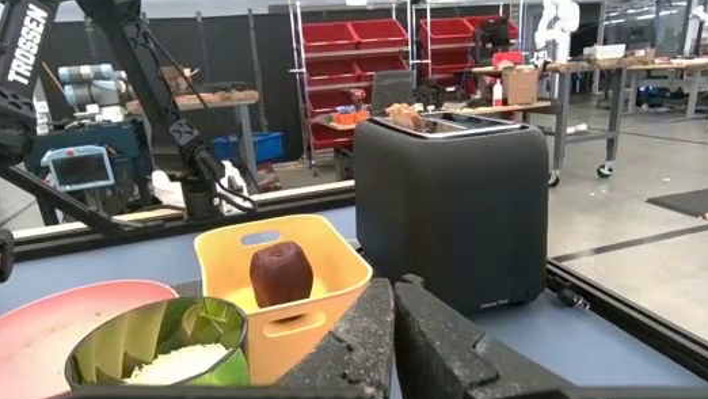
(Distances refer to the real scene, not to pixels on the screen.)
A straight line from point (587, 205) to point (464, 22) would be 260 centimeters long.
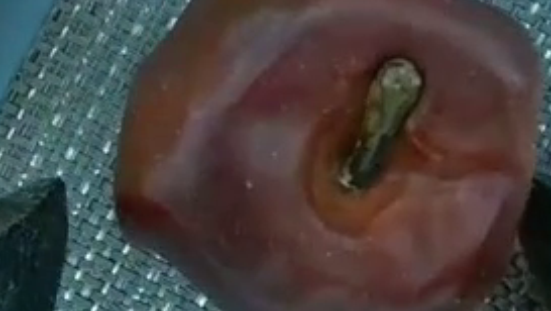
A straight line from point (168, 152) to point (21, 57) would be 8 centimeters long.
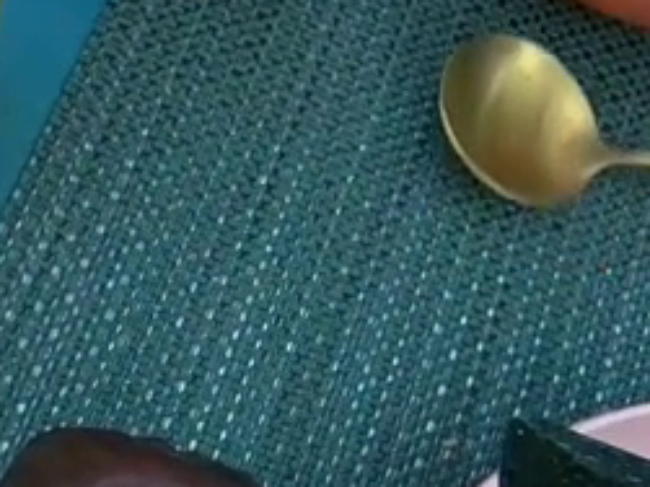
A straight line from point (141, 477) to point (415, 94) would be 16 centimeters long.
